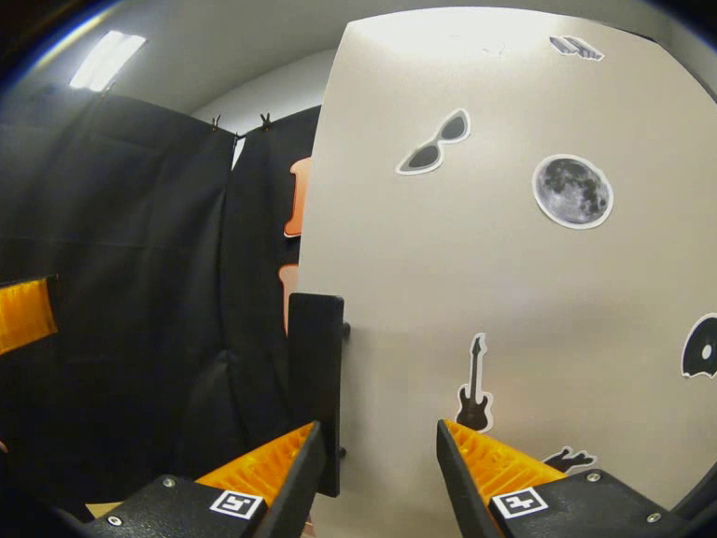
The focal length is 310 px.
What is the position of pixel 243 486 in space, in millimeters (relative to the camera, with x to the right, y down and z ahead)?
(-42, 82, 71)

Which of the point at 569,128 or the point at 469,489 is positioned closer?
the point at 469,489

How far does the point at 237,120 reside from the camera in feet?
5.32

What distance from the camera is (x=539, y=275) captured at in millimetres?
129

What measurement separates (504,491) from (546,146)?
0.618 ft

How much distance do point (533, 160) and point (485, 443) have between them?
6.46 inches

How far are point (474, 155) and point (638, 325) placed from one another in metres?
0.14

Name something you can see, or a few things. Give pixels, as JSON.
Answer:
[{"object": "black upright handle", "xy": [317, 384]}]

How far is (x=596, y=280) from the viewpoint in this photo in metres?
0.11

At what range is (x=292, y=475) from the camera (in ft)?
0.27

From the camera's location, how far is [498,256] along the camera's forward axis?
0.462 ft

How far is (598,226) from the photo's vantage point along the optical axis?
0.12 meters

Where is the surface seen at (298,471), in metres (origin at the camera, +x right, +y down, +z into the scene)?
(-0.025, 0.084, 0.086)

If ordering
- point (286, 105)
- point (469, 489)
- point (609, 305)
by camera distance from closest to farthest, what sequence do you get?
1. point (469, 489)
2. point (609, 305)
3. point (286, 105)

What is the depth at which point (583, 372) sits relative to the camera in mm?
107

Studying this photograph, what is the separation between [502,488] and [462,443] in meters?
0.04

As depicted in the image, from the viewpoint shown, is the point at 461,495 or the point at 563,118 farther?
the point at 563,118

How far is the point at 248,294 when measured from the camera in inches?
31.01
